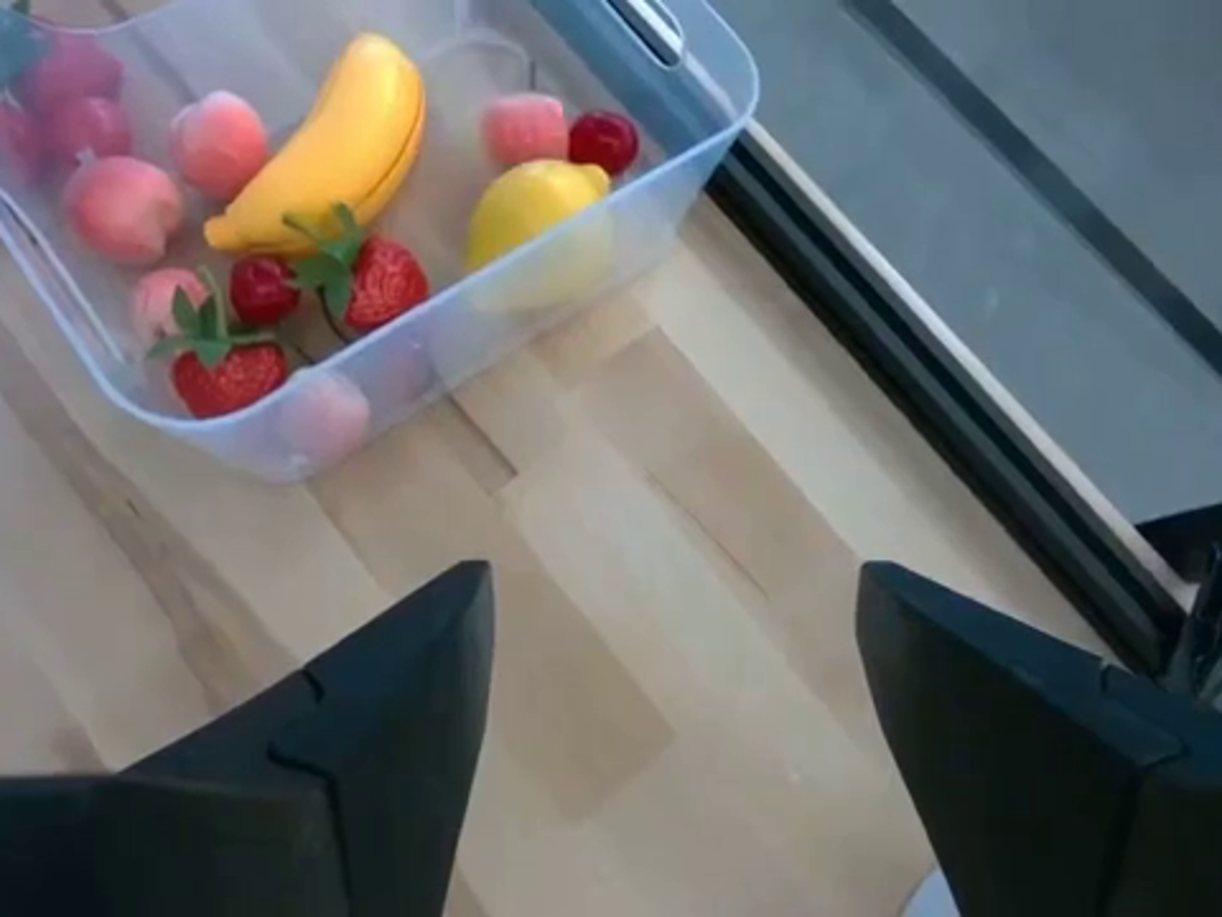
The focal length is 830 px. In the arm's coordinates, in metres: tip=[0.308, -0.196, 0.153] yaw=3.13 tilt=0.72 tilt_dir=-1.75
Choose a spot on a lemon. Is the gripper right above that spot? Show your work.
Lemon: pixel (535, 210)
Going straight down, the gripper lands at: (585, 690)
Offset right in the picture ≈ -0.023 m
Offset up in the picture ≈ 0.142 m
Picture right, in the arm's axes = (cos(yaw), sin(yaw)) = (cos(3.13), sin(3.13)) = (-1.000, 0.012)
Picture up, in the arm's axes = (-sin(yaw), cos(yaw)) = (-0.012, -1.000)
Move = offset right * picture right + offset up * picture up = -0.023 * (-1.000, 0.012) + 0.142 * (-0.012, -1.000) = (0.021, -0.142) m
New position = tip + move = (0.308, -0.196) + (0.021, -0.142) = (0.329, -0.338) m
Distance to move = sqrt(0.021^2 + (-0.142)^2) = 0.144 m
Lined up (within 0.02 m)? 0.144 >= 0.02, so no
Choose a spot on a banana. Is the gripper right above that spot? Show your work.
Banana: pixel (332, 138)
Going straight down, the gripper lands at: (585, 690)
Offset right in the picture ≈ -0.089 m
Offset up in the picture ≈ 0.165 m
Picture right, in the arm's axes = (cos(yaw), sin(yaw)) = (cos(3.13), sin(3.13)) = (-1.000, 0.012)
Picture up, in the arm's axes = (-sin(yaw), cos(yaw)) = (-0.012, -1.000)
Move = offset right * picture right + offset up * picture up = -0.089 * (-1.000, 0.012) + 0.165 * (-0.012, -1.000) = (0.087, -0.166) m
New position = tip + move = (0.308, -0.196) + (0.087, -0.166) = (0.395, -0.362) m
Distance to move = sqrt(0.087^2 + (-0.166)^2) = 0.187 m
Lined up (within 0.02 m)? 0.187 >= 0.02, so no
